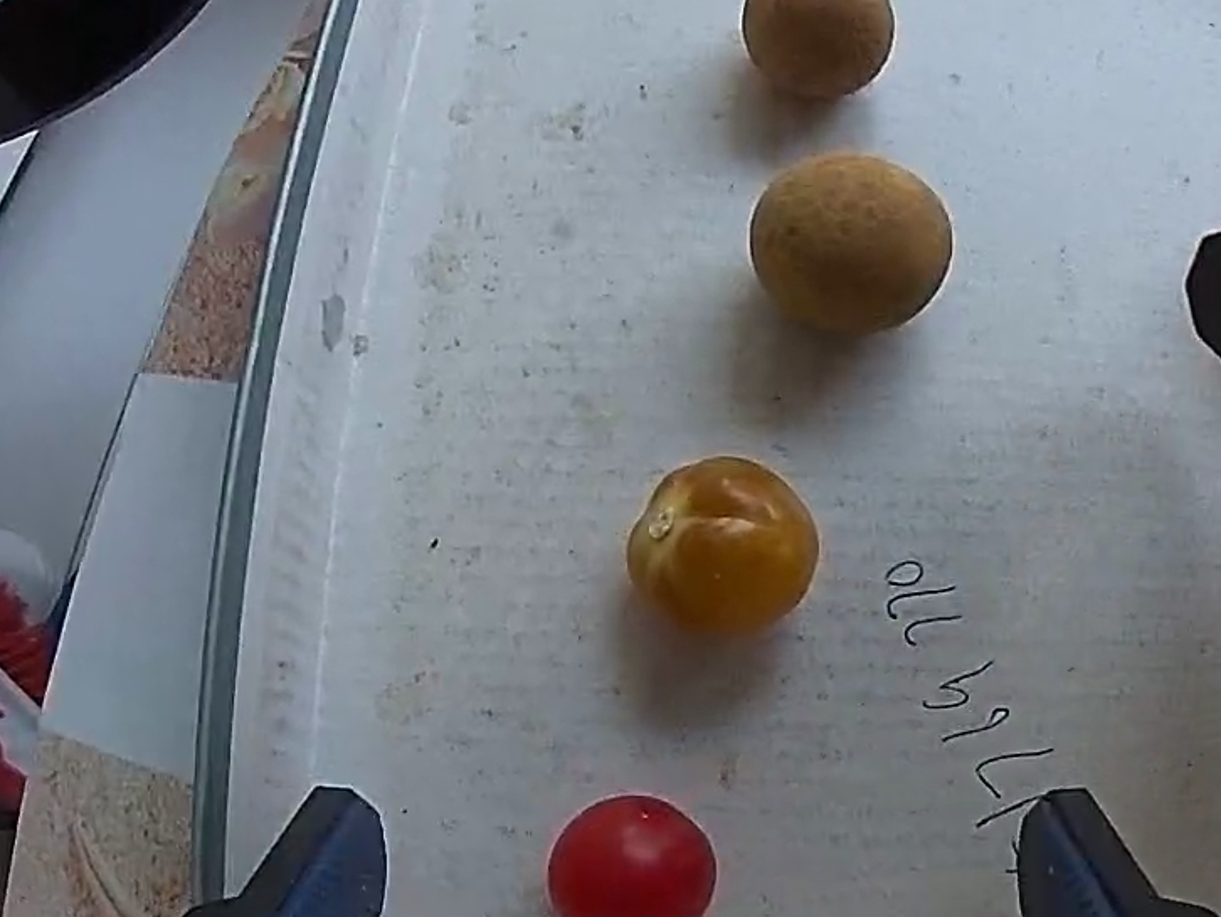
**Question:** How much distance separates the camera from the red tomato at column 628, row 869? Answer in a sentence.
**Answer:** I'd say 117 mm.

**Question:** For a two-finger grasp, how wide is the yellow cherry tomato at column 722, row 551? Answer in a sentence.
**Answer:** I'd estimate 22 mm.

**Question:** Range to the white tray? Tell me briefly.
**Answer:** 141 mm.

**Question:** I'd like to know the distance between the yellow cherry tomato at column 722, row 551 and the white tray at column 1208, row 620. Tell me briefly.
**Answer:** Straight line: 76 mm.

